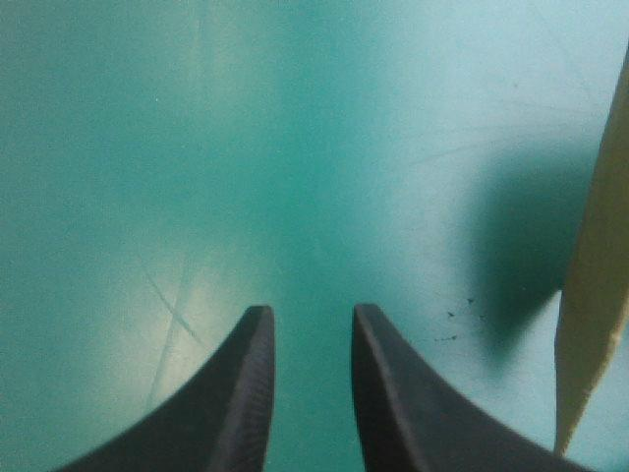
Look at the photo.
Compute the depth of the teal-green cover at x=296, y=147 in camera coordinates.
[A] 288 mm [B] 141 mm [C] 591 mm
[A] 288 mm
Compute the depth of point x=517, y=146 in camera coordinates.
[A] 135 mm [B] 555 mm [C] 273 mm [D] 66 mm
[C] 273 mm
Compute the depth of point x=102, y=24 in camera coordinates.
[A] 613 mm [B] 1193 mm [C] 315 mm [D] 162 mm
[C] 315 mm
Compute the depth of point x=546, y=292 in camera coordinates.
[A] 261 mm [B] 164 mm [C] 414 mm
[A] 261 mm
Compute the depth of point x=534, y=57 in camera coordinates.
[A] 541 mm [B] 276 mm
[B] 276 mm
